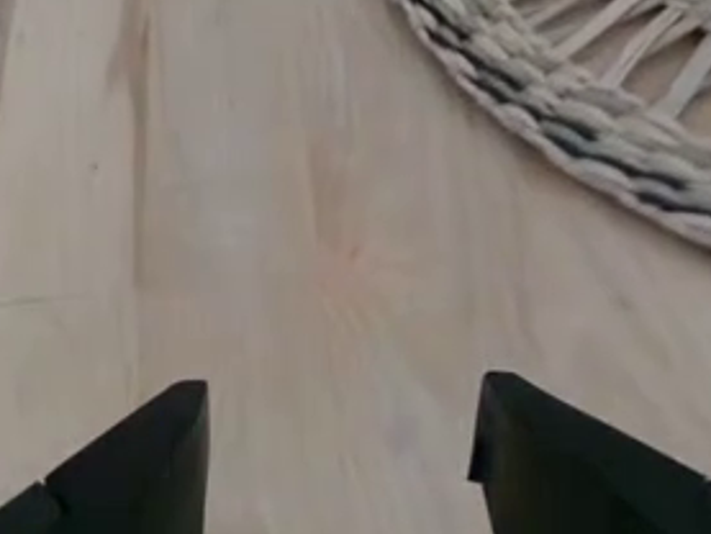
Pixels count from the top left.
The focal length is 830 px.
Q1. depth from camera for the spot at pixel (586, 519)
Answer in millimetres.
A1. About 80 mm.

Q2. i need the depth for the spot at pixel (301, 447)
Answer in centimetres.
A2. About 18.6 cm.

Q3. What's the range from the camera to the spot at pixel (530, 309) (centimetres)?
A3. About 20.4 cm.

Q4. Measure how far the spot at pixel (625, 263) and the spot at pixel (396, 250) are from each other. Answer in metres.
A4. About 0.055 m.

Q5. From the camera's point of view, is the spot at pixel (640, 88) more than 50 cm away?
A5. No.

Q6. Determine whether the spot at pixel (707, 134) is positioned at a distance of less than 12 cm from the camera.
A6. No.

